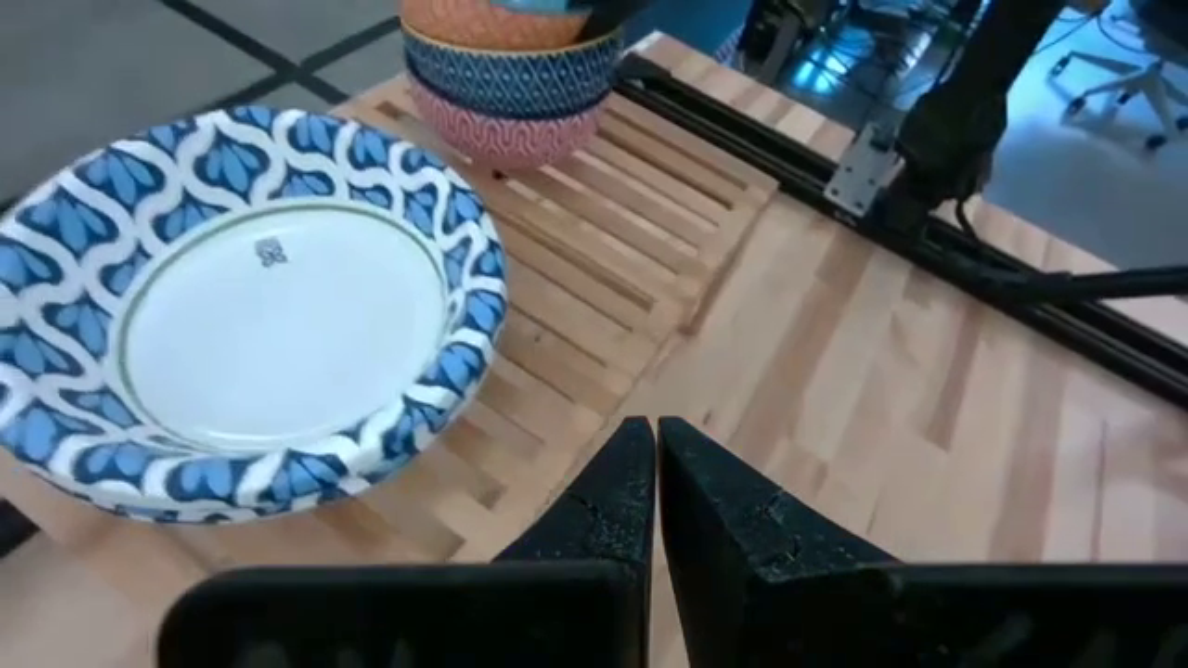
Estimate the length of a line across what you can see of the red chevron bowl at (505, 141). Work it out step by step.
Physical span: about 9.2 cm
Opposite edges: (424, 119), (588, 139)
Apparent span = sqrt((588 - 424)^2 + (139 - 119)^2) = 165 px
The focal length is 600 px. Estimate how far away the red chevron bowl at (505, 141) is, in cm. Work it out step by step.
Distance from the camera = focal length * physical span / apparent span = 600 * 9.2 / 165 = 33.5 cm
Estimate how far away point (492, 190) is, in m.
0.356
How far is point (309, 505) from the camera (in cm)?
19.6
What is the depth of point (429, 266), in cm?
28.0
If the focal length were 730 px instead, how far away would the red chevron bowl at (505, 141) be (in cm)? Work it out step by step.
Distance from the camera = focal length * physical span / apparent span = 730 * 9.2 / 165 = 40.7 cm
